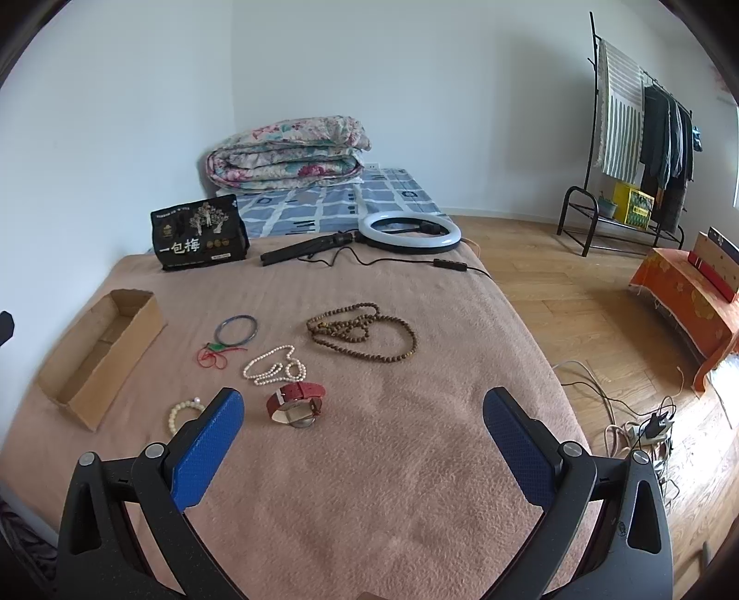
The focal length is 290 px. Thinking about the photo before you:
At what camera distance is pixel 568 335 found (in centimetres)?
81.9

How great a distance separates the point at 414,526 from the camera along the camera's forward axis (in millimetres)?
190

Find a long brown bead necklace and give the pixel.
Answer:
(362, 330)

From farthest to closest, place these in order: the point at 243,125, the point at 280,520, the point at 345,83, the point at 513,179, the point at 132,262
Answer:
the point at 513,179
the point at 243,125
the point at 345,83
the point at 132,262
the point at 280,520

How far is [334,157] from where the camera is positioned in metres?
1.085

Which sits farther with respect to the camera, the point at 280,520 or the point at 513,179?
the point at 513,179

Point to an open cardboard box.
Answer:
(99,353)

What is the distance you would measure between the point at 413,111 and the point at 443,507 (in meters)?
1.732

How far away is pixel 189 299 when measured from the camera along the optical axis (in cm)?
46.9

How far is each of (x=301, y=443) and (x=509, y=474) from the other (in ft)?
0.699

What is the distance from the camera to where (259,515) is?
194 mm

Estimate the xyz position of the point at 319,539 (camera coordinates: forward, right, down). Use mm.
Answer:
(181, -38, 200)

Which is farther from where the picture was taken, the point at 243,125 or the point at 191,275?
the point at 243,125

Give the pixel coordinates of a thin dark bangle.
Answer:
(236, 330)

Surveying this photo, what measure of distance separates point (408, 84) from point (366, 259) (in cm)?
135.5

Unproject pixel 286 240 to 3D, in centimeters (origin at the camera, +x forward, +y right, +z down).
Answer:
(65.0, -18.5, -15.8)

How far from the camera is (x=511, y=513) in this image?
0.185 meters

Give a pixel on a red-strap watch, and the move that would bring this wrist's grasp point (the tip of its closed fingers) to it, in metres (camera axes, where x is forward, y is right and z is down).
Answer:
(295, 404), offset (0.136, -0.069, 0.060)

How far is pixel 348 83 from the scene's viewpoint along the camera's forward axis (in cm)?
122.0

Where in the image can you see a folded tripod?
(409, 233)

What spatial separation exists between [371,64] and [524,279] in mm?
1396

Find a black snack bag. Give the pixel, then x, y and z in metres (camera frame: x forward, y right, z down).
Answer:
(199, 239), at (0.547, -0.367, -0.150)

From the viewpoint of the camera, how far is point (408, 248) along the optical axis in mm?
576
